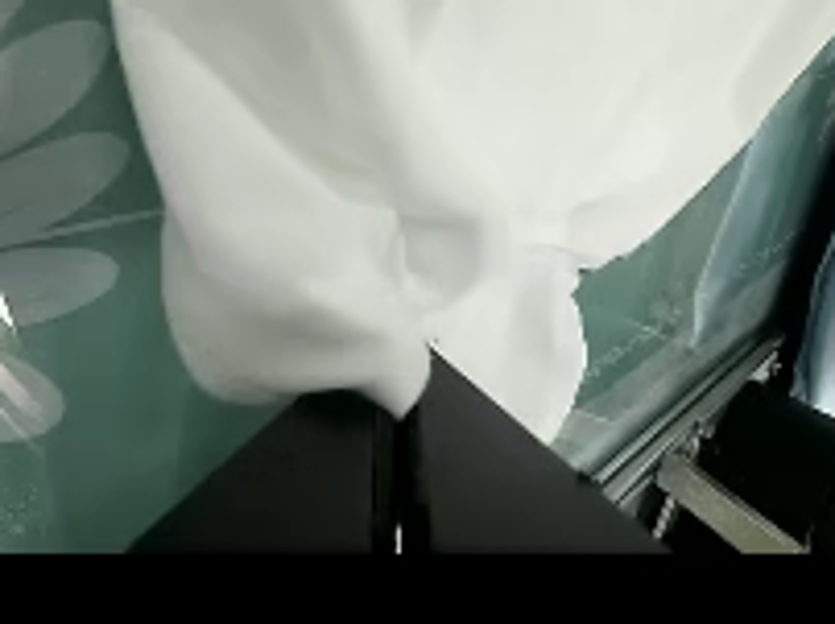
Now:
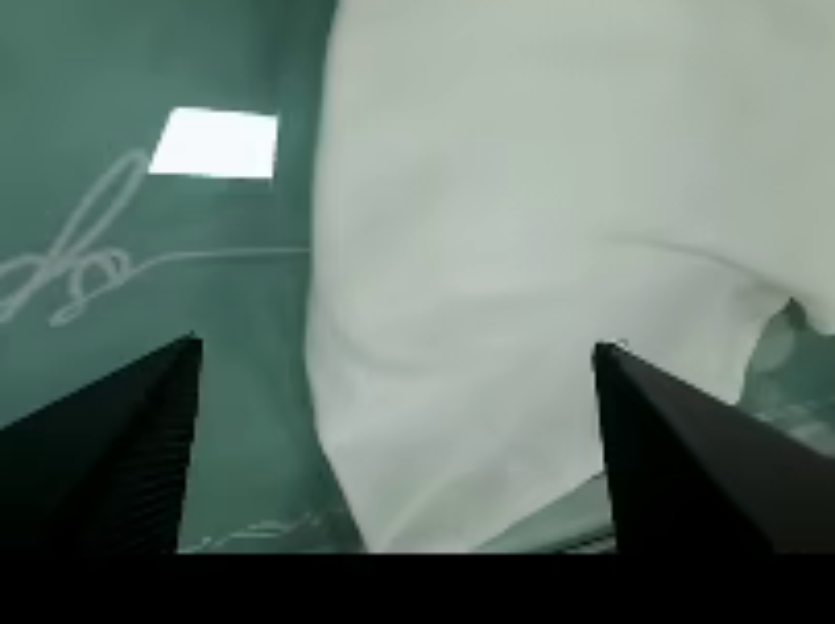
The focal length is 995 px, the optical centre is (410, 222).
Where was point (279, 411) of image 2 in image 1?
out of view
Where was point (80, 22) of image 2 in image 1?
out of view
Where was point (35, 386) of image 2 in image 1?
out of view
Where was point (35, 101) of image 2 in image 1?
out of view
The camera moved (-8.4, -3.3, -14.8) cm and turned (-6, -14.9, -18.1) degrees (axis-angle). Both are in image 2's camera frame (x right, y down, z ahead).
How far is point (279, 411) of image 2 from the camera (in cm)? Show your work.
In image 1: out of view, so can't triangulate
Estimated depth ≈ 29.2 cm
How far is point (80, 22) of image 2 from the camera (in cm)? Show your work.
In image 1: out of view, so can't triangulate
Estimated depth ≈ 18.4 cm
